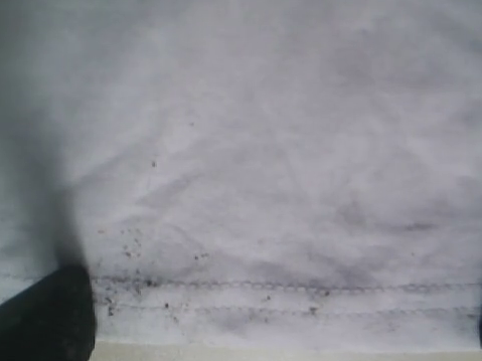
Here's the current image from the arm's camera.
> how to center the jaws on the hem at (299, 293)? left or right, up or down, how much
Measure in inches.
0.0 inches right, then 0.2 inches up.
